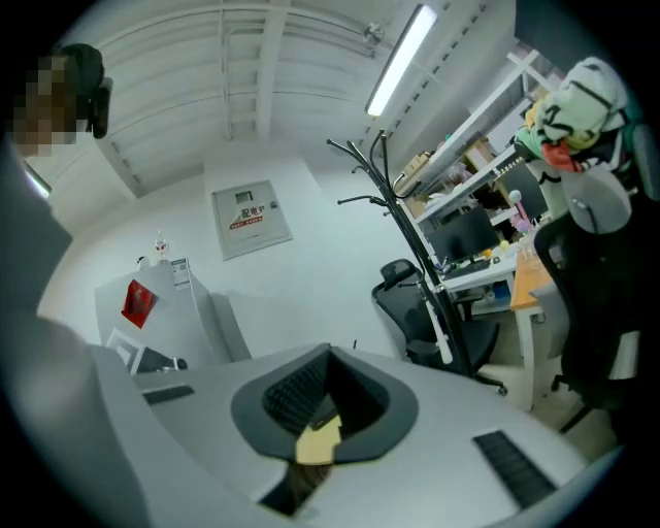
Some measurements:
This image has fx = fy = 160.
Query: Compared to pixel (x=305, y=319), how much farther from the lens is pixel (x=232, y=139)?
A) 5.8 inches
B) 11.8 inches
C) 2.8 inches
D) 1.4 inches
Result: B) 11.8 inches
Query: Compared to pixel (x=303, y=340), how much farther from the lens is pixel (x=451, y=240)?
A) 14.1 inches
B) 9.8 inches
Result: A) 14.1 inches
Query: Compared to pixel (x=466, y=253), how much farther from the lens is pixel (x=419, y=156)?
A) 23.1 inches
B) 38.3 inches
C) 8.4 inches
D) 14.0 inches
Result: C) 8.4 inches
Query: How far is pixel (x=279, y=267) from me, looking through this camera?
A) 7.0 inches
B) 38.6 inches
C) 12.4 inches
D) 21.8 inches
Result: B) 38.6 inches
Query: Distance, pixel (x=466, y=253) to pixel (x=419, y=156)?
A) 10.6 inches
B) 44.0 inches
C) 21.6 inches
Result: B) 44.0 inches
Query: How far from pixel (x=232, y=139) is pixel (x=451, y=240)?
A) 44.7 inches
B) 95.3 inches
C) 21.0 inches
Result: B) 95.3 inches
